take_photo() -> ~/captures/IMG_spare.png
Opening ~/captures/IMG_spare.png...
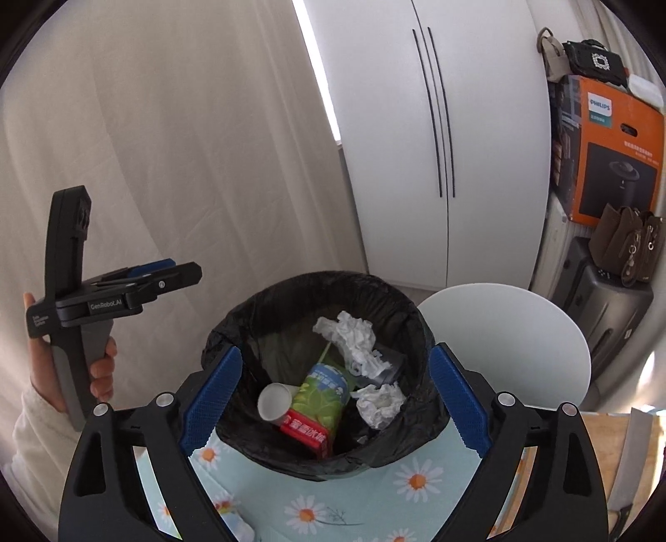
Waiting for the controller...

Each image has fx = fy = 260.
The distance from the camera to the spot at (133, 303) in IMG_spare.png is 5.3 inches.
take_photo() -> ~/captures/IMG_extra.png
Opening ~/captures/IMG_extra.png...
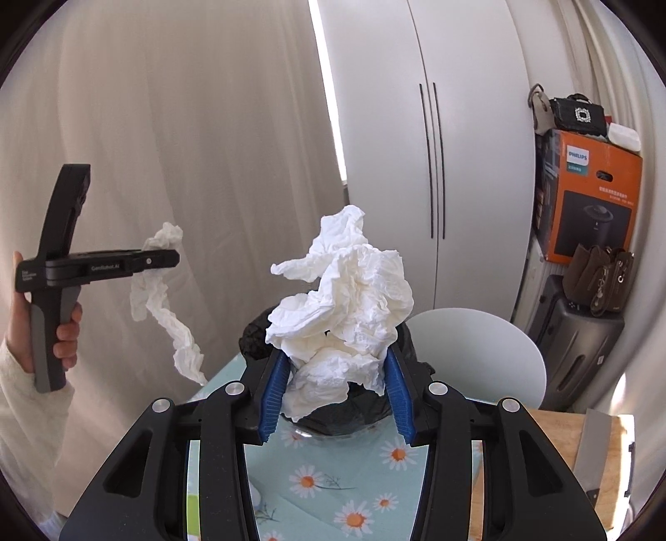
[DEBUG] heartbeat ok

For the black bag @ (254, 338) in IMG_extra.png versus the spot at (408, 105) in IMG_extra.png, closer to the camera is the black bag @ (254, 338) in IMG_extra.png.
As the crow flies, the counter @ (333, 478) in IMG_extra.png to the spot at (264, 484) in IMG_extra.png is 4.7 inches.
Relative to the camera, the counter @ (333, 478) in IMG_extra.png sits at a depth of 12.5 inches.
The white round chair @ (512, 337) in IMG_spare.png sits 14.2 inches from the camera.
